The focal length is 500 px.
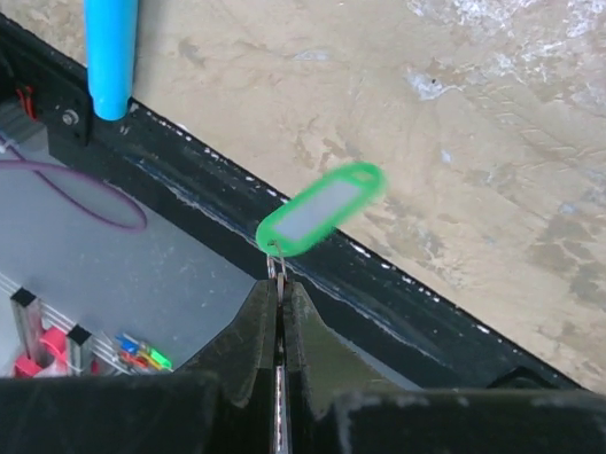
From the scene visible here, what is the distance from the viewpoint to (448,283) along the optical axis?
1.246 feet

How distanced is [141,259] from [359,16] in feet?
1.227

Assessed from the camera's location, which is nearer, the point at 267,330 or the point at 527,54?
the point at 267,330

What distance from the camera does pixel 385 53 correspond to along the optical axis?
0.927ft

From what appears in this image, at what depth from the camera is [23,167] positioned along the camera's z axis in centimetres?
52.3

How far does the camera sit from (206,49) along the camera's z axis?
33.3cm

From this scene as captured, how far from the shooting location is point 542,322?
36.4 cm

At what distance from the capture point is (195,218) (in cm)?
45.0

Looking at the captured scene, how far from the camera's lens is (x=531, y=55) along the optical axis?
0.822 feet

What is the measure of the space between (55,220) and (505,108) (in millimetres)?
504

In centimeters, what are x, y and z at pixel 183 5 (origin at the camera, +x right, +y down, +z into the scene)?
(-7.7, -14.2, 31.7)

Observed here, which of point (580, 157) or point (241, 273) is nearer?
point (580, 157)

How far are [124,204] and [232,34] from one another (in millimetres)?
238

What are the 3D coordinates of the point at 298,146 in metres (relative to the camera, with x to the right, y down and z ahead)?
(-0.003, -0.057, 0.354)

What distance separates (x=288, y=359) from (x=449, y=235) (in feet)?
0.918

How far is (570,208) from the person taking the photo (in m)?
0.295

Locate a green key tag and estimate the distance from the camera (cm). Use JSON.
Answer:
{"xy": [319, 209], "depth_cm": 14.8}

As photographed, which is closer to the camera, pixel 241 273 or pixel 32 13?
pixel 32 13
